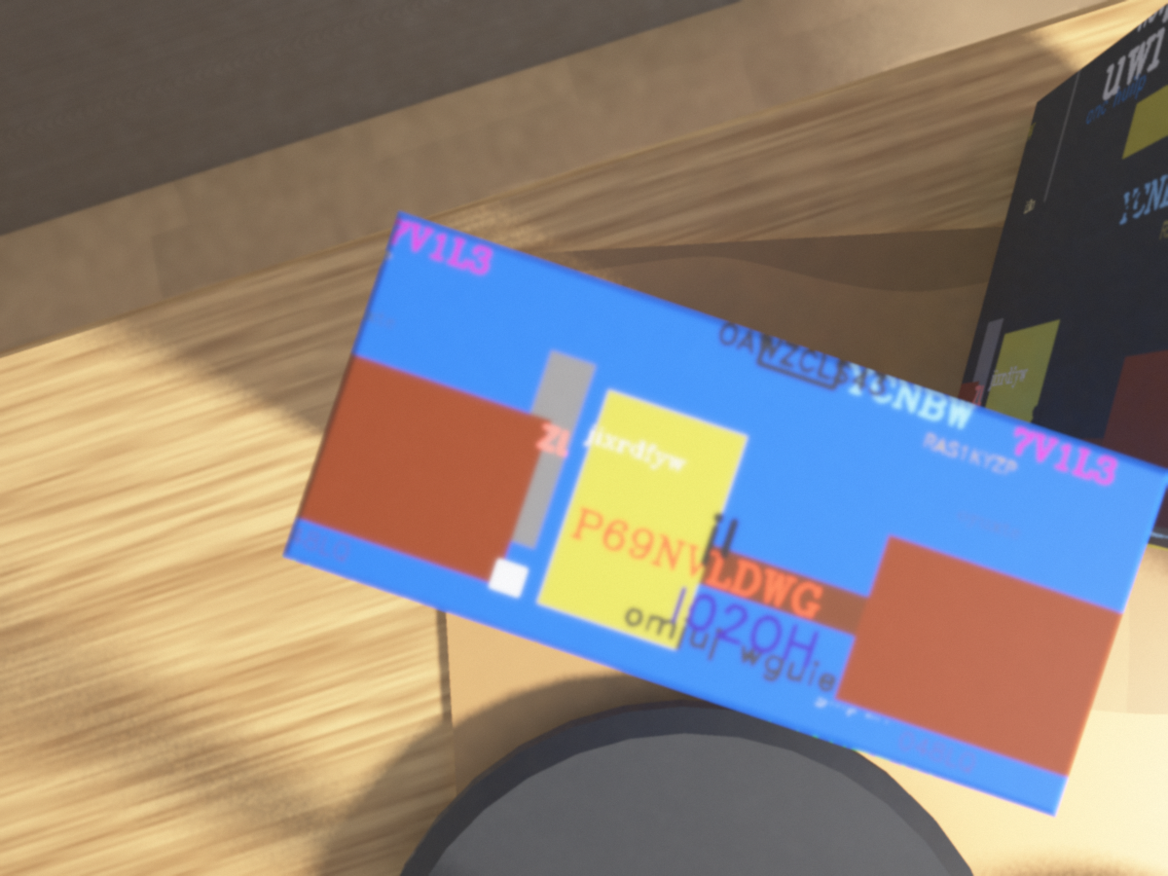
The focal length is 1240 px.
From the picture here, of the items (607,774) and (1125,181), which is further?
(607,774)

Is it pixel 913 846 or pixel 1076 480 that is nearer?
pixel 1076 480

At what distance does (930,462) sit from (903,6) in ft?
3.73

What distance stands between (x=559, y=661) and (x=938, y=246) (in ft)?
0.45

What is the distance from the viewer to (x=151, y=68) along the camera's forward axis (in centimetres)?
89.2

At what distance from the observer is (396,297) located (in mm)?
136

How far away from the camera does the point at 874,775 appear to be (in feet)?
0.93

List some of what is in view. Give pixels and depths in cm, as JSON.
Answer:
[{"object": "box", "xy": [726, 514], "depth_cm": 13.6}]

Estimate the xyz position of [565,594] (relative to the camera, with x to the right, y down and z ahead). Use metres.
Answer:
(-0.002, 0.017, 0.136)

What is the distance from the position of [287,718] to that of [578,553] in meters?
0.19

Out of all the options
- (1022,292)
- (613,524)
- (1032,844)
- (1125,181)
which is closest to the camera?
(613,524)

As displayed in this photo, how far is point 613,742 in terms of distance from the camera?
0.28m

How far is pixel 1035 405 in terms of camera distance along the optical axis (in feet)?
0.80

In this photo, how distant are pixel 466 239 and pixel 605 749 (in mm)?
172

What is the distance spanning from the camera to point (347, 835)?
301 mm

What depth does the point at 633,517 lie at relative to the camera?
0.14 meters

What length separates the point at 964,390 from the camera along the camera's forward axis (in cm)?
29.4

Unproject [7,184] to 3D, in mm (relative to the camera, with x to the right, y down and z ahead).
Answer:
(-481, -211, 1032)
